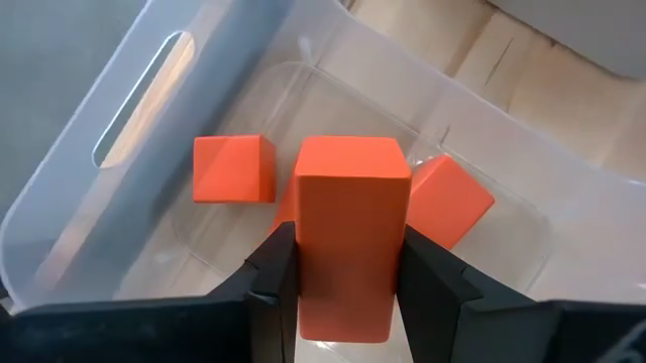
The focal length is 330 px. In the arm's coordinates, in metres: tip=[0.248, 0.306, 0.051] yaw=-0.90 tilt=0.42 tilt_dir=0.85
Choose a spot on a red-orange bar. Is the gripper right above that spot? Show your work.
Red-orange bar: pixel (353, 170)
Where the gripper would land: (355, 241)
Offset right in the picture: about 0.000 m
Offset up in the picture: about 0.021 m
Picture right, in the arm's axes = (cos(yaw), sin(yaw)) = (cos(-0.90), sin(-0.90)) = (0.622, -0.783)
Picture up, in the arm's axes = (-sin(yaw), cos(yaw)) = (0.783, 0.622)
Move = offset right * picture right + offset up * picture up = 0.000 * (0.622, -0.783) + 0.021 * (0.783, 0.622) = (0.016, 0.013) m
Target = tip + move = (0.248, 0.306) + (0.016, 0.013) = (0.264, 0.319) m
Distance to move = sqrt(0.016^2 + 0.013^2) = 0.021 m
Lined up (within 0.02 m)? 0.021 >= 0.02, so no
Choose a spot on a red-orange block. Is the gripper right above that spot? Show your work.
Red-orange block: pixel (234, 159)
Where the gripper would land: (355, 241)
Offset right in the picture: about -0.051 m
Offset up in the picture: about 0.032 m
Picture right, in the arm's axes = (cos(yaw), sin(yaw)) = (cos(-0.90), sin(-0.90)) = (0.622, -0.783)
Picture up, in the arm's axes = (-sin(yaw), cos(yaw)) = (0.783, 0.622)
Move = offset right * picture right + offset up * picture up = -0.051 * (0.622, -0.783) + 0.032 * (0.783, 0.622) = (-0.007, 0.060) m
Target = tip + move = (0.248, 0.306) + (-0.007, 0.060) = (0.241, 0.366) m
Distance to move = sqrt((-0.007)^2 + 0.060^2) = 0.060 m
Lined up (within 0.02 m)? 0.060 >= 0.02, so no
